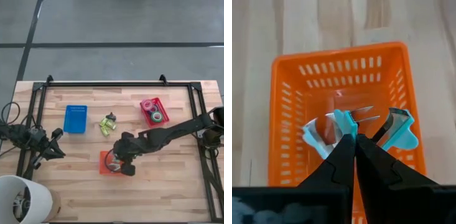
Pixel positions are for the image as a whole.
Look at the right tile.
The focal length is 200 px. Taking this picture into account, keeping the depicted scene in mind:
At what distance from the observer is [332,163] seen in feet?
0.239

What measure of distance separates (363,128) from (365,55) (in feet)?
0.241

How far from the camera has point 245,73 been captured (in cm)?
23.9

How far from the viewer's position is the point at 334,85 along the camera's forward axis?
21.2cm

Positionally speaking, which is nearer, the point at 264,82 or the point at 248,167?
the point at 248,167

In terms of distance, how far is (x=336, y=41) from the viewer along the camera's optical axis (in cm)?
23.4

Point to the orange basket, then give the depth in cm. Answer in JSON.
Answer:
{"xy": [288, 74], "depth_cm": 18.6}

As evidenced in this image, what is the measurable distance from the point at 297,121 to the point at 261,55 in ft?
0.346

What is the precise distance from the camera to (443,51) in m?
0.215

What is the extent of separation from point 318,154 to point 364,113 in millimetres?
62

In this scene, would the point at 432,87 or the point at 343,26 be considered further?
the point at 343,26

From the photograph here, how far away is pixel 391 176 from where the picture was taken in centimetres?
6.4

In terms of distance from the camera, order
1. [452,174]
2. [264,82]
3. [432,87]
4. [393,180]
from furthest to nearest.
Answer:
[264,82] > [432,87] > [452,174] > [393,180]

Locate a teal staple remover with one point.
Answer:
(341, 121)

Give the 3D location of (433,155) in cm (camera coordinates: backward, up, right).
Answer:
(-19.1, -4.1, 8.5)

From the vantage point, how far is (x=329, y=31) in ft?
0.782

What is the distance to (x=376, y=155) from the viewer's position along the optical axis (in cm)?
8.1

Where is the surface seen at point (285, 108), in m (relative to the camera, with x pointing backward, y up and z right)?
(-0.177, 0.003, -0.052)

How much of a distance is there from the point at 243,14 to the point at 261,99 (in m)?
0.124
